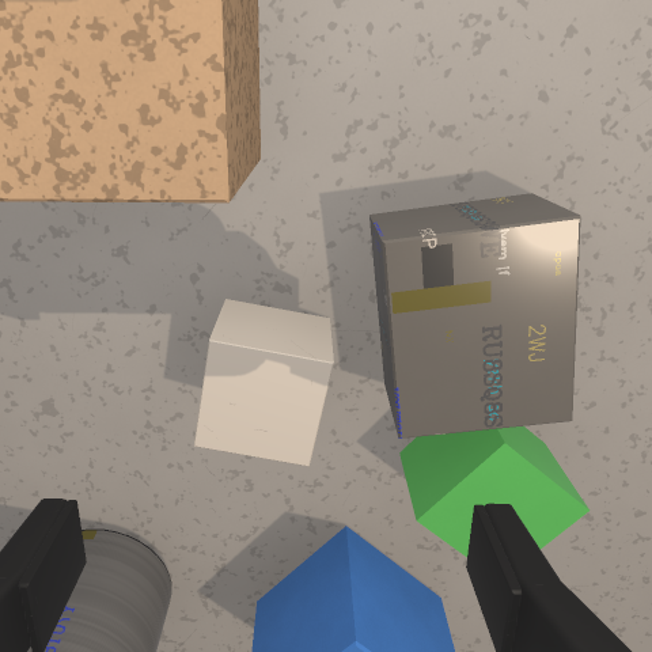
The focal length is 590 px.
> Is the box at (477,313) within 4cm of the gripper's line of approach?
no
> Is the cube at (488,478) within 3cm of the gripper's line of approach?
no
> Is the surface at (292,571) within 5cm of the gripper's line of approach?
no
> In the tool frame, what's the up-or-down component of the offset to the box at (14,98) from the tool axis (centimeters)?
9.4cm up
